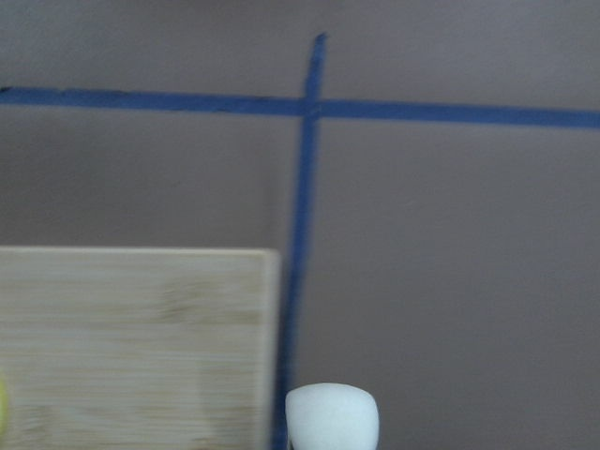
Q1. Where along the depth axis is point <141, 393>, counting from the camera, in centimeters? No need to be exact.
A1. 20cm

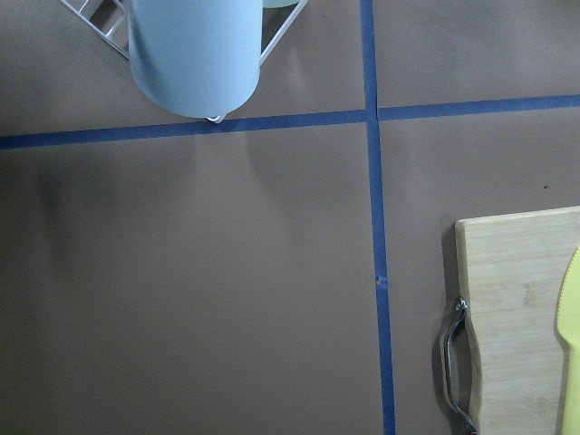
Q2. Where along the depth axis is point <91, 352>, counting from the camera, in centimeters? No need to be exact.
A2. 35cm

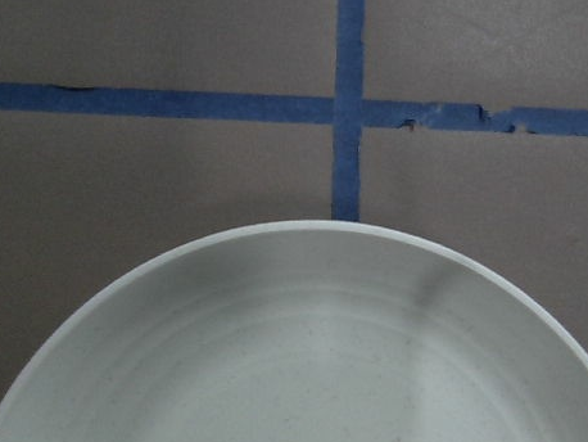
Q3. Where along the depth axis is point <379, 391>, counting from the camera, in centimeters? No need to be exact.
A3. 19cm

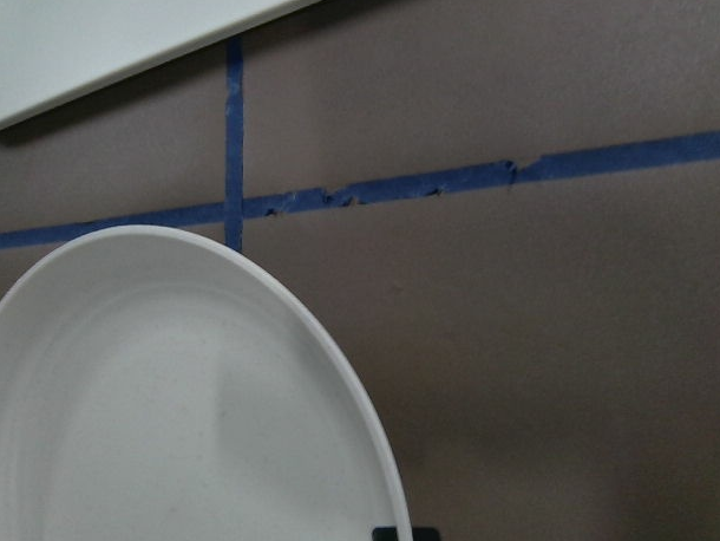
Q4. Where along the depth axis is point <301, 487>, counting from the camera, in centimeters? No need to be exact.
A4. 19cm

